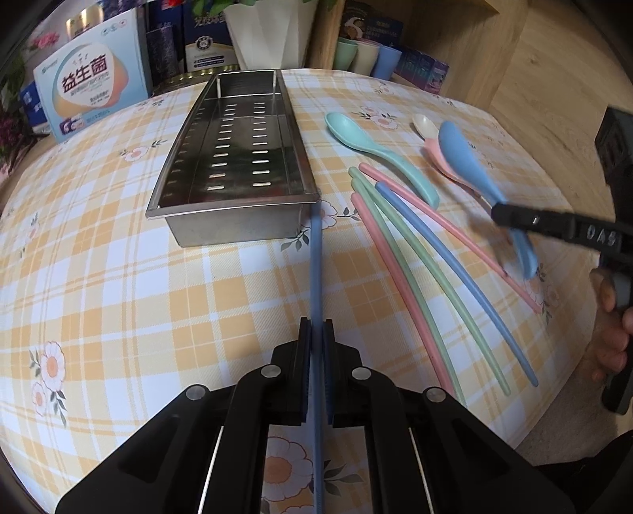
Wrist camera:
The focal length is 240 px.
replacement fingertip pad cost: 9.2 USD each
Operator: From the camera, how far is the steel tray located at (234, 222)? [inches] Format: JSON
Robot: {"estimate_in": 5.2}
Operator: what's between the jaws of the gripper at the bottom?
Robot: A blue stick
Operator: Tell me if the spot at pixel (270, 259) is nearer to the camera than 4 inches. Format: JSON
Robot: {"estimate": false}
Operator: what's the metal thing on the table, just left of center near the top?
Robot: A slotted steel tray
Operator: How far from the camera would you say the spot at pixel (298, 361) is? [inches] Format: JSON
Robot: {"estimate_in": 3.3}
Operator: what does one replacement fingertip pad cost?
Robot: One replacement fingertip pad costs 9.2 USD.
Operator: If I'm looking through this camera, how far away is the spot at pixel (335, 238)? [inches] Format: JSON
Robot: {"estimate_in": 6.5}
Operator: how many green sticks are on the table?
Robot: Two
